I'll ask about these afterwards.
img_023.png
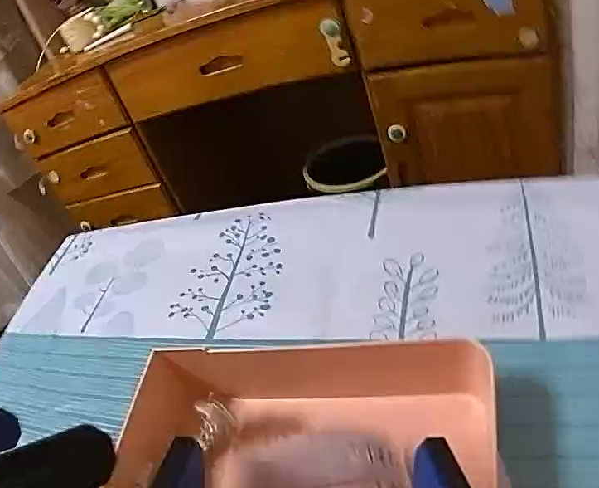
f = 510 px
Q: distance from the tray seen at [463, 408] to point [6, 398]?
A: approx. 353 mm
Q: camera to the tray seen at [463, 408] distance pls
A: approx. 235 mm
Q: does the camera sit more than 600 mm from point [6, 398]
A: no
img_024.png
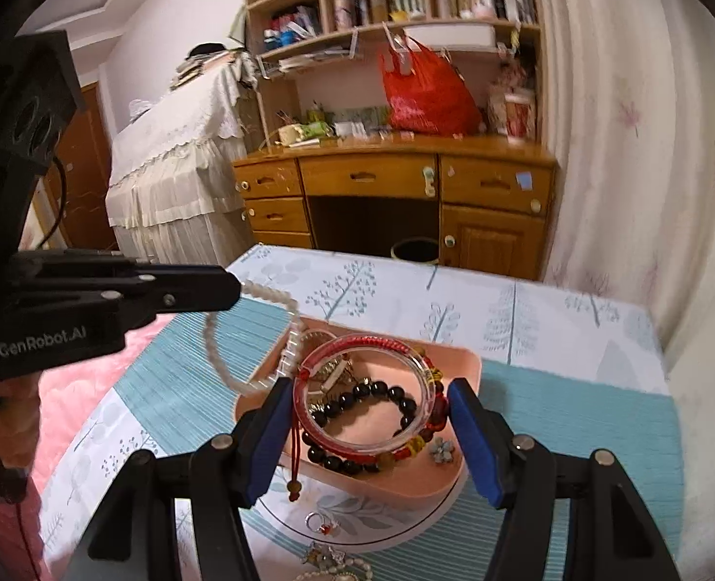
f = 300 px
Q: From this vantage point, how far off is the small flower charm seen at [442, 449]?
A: approx. 192 mm
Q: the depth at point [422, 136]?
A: approx. 922 mm
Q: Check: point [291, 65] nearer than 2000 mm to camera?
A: yes
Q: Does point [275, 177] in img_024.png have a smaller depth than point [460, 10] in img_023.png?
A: no
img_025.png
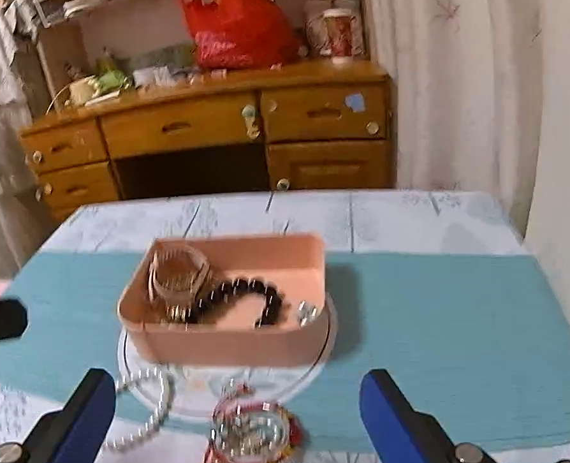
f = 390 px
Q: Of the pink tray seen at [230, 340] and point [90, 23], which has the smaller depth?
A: the pink tray seen at [230, 340]
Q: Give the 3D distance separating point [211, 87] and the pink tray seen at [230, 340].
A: approx. 883 mm
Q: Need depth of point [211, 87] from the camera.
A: approx. 1010 mm
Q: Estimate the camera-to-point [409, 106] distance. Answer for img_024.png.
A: approx. 863 mm
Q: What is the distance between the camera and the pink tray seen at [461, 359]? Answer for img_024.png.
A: approx. 235 mm
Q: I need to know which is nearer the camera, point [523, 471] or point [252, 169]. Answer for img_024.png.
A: point [523, 471]
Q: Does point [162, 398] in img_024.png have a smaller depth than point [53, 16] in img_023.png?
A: yes
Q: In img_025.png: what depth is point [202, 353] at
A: approx. 297 mm
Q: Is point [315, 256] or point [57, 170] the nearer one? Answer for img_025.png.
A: point [315, 256]
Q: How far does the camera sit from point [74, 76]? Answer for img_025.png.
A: approx. 1327 mm
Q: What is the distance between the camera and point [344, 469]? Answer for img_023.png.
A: approx. 230 mm
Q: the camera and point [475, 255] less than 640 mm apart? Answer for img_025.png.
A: yes
